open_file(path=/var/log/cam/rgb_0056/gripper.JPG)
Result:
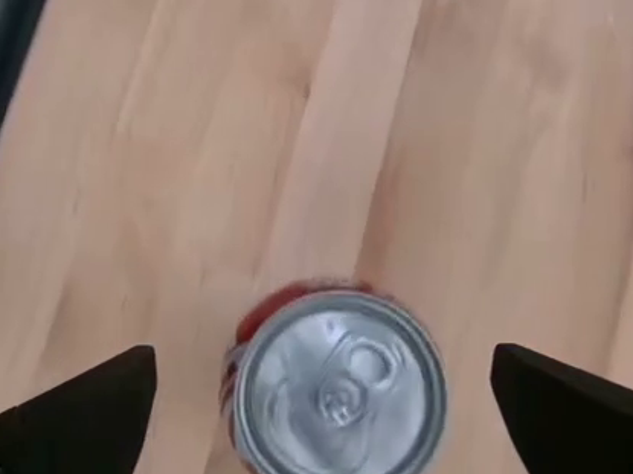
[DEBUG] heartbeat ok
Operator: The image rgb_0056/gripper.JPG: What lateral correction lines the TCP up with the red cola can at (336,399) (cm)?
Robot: right by 0.3 centimeters
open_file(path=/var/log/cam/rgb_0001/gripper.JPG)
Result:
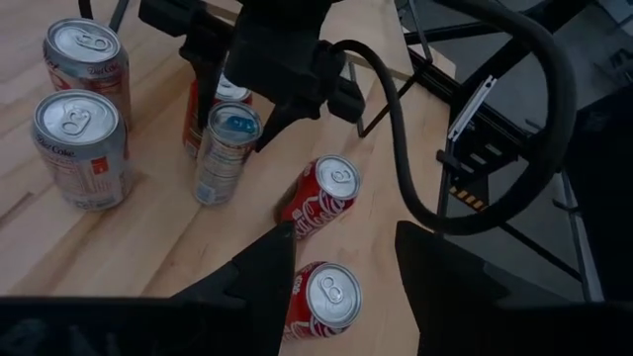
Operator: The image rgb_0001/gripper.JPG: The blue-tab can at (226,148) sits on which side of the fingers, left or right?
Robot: left
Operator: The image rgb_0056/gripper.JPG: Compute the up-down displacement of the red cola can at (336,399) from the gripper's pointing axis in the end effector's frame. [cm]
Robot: down by 1.6 centimeters
